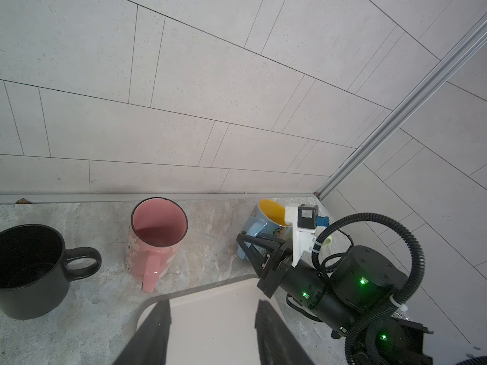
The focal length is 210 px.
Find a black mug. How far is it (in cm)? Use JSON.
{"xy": [22, 271], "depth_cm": 29.5}
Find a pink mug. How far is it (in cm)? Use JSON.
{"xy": [157, 219], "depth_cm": 35.7}
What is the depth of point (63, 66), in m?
0.294
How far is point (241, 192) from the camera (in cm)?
65.5
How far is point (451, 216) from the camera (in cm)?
52.8
